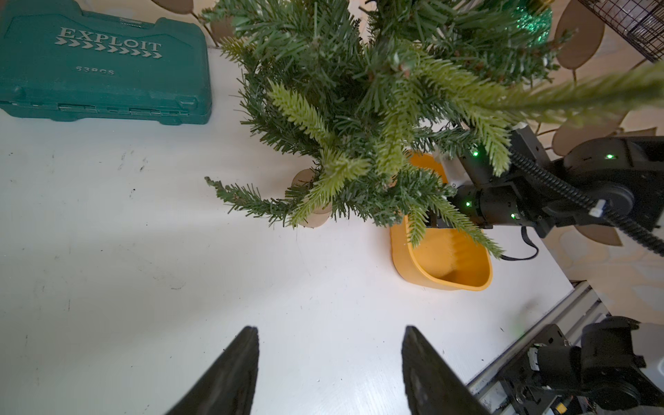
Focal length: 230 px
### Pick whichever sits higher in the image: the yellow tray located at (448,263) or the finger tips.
The yellow tray located at (448,263) is higher in the image.

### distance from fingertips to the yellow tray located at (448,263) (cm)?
From the end effector fingertips to the yellow tray located at (448,263) it is 41.0 cm.

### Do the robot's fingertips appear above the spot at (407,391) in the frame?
Yes.

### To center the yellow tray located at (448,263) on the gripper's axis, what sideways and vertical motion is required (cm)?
The in-plane displacement from the gripper axis to the yellow tray located at (448,263) amounts to 22.1 cm to the right and 19.8 cm down.

